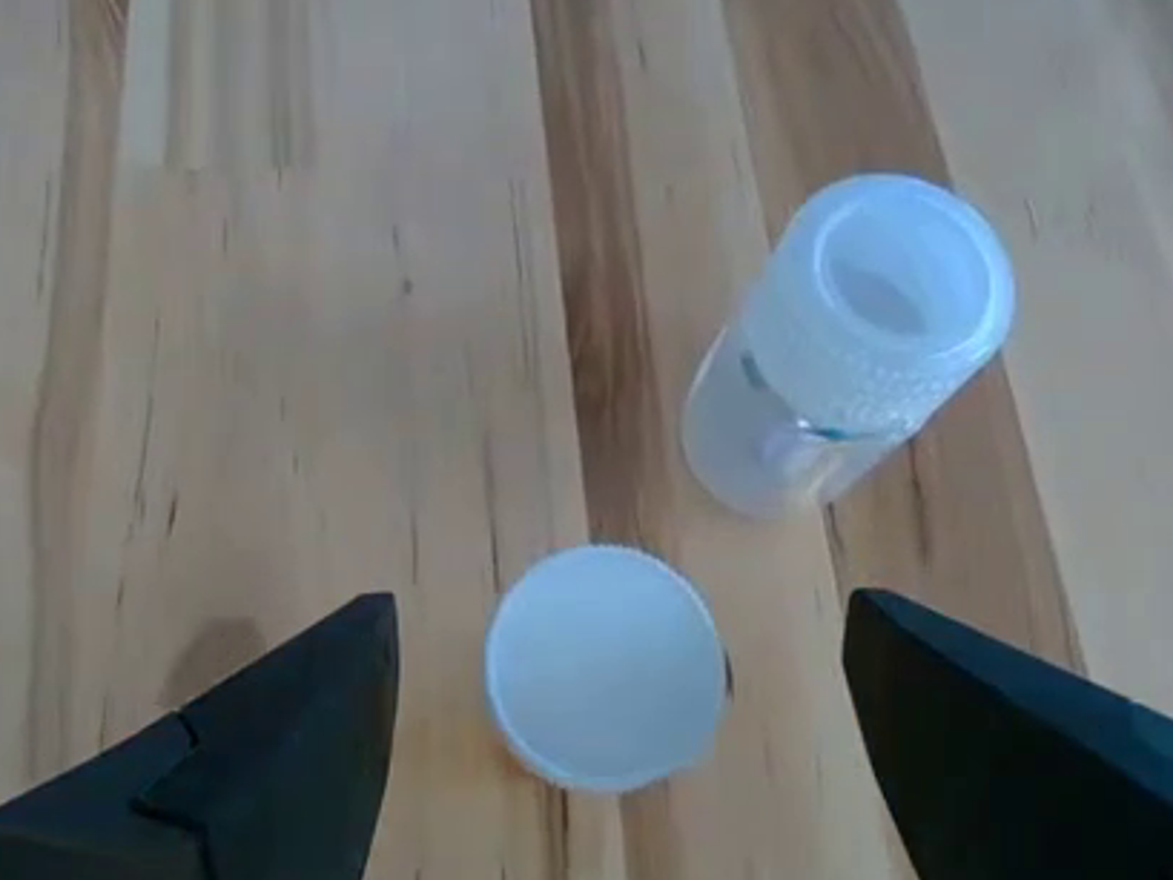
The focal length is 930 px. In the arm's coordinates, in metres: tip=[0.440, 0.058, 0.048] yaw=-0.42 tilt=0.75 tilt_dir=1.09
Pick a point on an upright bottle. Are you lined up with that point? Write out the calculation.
Upright bottle: at (606, 666)
Where the gripper would land if it went straight down: (638, 627)
Offset right in the picture ≈ -0.005 m
Offset up in the picture ≈ -0.007 m
Picture right, in the arm's axes = (cos(yaw), sin(yaw)) = (cos(-0.42), sin(-0.42)) = (0.913, -0.408)
Picture up, in the arm's axes = (-sin(yaw), cos(yaw)) = (0.408, 0.913)
Move = offset right × picture right + offset up × picture up = -0.005 × (0.913, -0.408) + (-0.007) × (0.408, 0.913) = (-0.007, -0.004) m
Goal = tip + move = (0.440, 0.058) + (-0.007, -0.004) = (0.433, 0.054) m
Distance to move = √((-0.007)² + (-0.004)²) = 0.008 m
Lined up (within 0.02 m)? 0.008 < 0.02, so yes
